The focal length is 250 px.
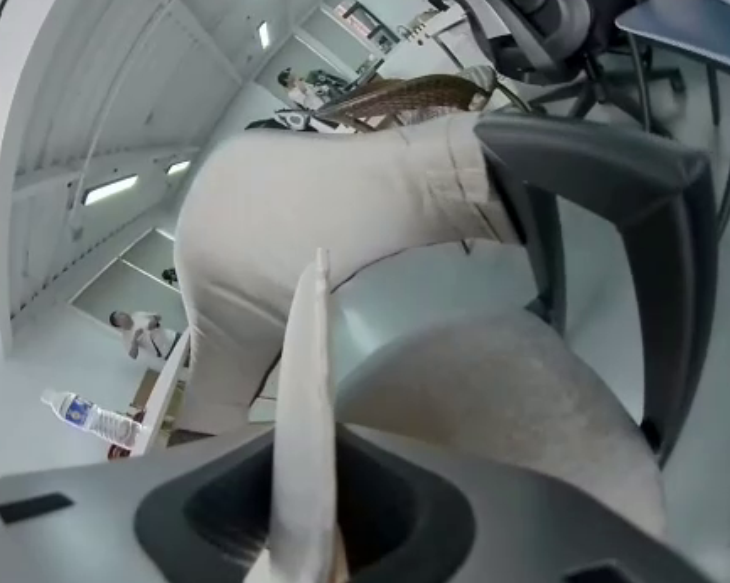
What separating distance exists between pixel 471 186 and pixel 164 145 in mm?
5415

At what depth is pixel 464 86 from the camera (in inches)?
21.12

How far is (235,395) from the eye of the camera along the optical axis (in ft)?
1.138

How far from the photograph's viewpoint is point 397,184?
0.658ft

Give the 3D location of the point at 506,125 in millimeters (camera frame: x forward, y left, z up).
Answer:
(111, -74, 81)

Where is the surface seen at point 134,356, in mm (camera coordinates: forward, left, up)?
(2447, 3046, -883)

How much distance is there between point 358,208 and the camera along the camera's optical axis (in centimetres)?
25.5

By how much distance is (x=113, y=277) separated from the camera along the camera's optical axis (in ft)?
9.366

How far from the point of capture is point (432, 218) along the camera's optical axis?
0.708 ft

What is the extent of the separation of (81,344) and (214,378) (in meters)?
3.665

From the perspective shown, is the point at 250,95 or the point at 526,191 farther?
the point at 250,95

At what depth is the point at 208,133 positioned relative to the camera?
4439 millimetres

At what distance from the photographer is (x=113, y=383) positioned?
2018 mm

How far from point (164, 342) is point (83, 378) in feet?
3.737

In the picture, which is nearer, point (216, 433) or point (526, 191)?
point (526, 191)

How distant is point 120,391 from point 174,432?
10.884 ft

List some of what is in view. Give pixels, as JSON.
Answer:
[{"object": "speckled seat", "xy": [518, 395]}]
